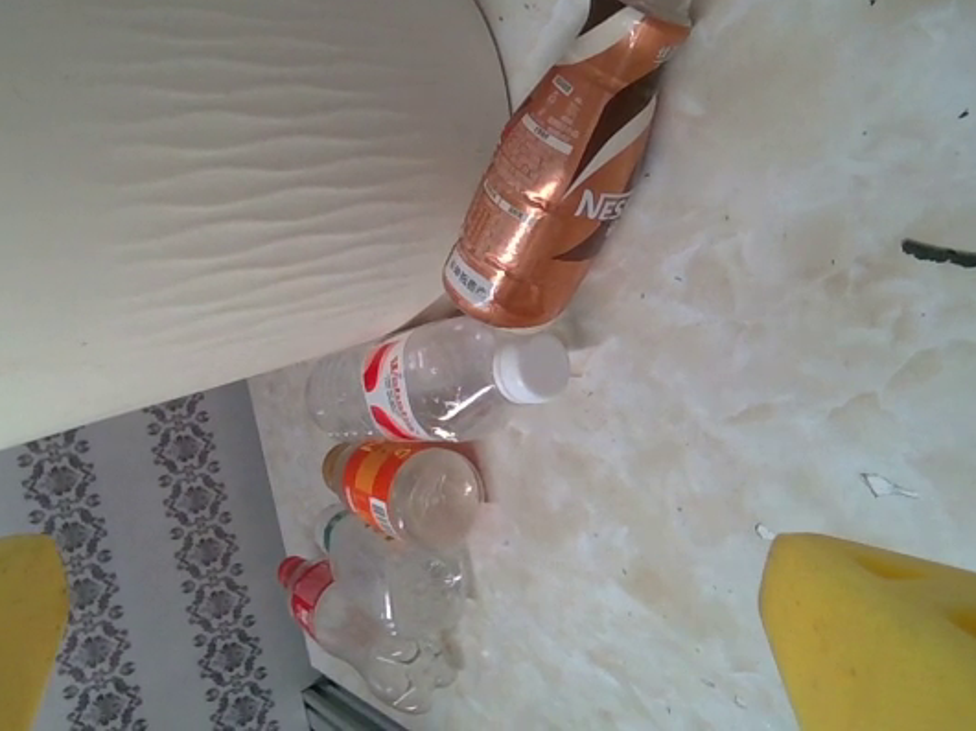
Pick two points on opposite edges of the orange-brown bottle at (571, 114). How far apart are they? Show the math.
Physical size: about 4.8 cm
Opposite edges: (530, 95), (645, 148)
Size in pixels = sqrt((645 - 530)^2 + (148 - 95)^2) = 127 px
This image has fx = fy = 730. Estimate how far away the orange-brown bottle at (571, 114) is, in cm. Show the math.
Depth = focal length * physical size / size in pixels = 730 * 4.8 / 127 = 27.6 cm
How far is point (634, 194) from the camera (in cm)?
30.2
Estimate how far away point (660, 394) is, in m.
0.307
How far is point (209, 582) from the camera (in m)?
0.812
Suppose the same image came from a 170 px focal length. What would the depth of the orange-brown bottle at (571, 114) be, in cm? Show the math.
Depth = focal length * physical size / size in pixels = 170 * 4.8 / 127 = 6.4 cm
